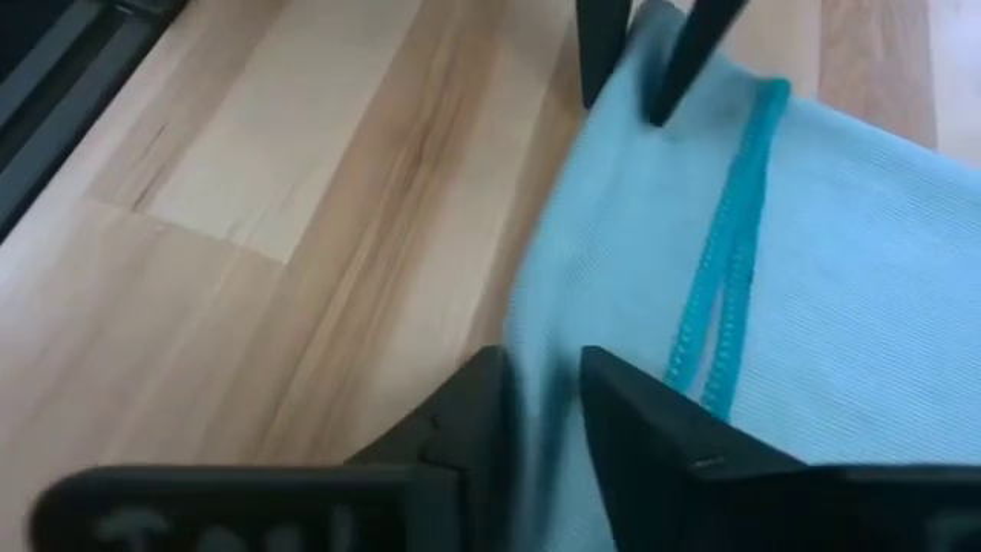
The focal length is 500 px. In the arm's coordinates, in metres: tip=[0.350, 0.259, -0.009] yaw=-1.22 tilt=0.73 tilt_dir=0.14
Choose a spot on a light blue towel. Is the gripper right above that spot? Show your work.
Light blue towel: at (860, 382)
Spot straight below the gripper: (540, 363)
Offset right in the image ≈ 0.085 m
Offset up in the image ≈ -0.001 m
Image right, in the arm's axes = (cos(yaw), sin(yaw)) = (cos(-1.22), sin(-1.22)) = (0.344, -0.939)
Image up, in the arm's axes = (-sin(yaw), cos(yaw)) = (0.939, 0.344)
Move = offset right × image right + offset up × image up = 0.085 × (0.344, -0.939) + (-0.001) × (0.939, 0.344) = (0.028, -0.080) m
Goal = tip + move = (0.350, 0.259) + (0.028, -0.080) = (0.378, 0.179) m
Length of the move = √(0.028² + (-0.080)²) = 0.085 m
Lined up (within 0.02 m)? 0.085 ≥ 0.02, so no
